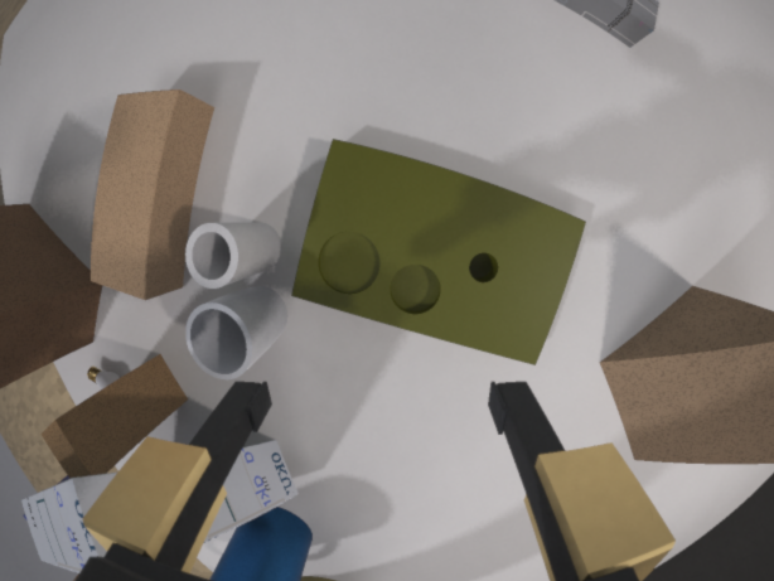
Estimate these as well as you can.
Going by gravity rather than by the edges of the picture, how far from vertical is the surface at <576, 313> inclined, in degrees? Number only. 90
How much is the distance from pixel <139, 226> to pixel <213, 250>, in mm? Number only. 56
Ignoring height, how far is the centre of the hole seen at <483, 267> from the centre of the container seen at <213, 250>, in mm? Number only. 135
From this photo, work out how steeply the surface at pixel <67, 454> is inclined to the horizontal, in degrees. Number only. 1
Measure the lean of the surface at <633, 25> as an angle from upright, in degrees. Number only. 1
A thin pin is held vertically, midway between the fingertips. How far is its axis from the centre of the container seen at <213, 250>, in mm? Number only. 96
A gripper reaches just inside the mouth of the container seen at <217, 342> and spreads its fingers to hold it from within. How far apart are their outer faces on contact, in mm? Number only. 35
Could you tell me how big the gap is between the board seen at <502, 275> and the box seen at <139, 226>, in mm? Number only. 90
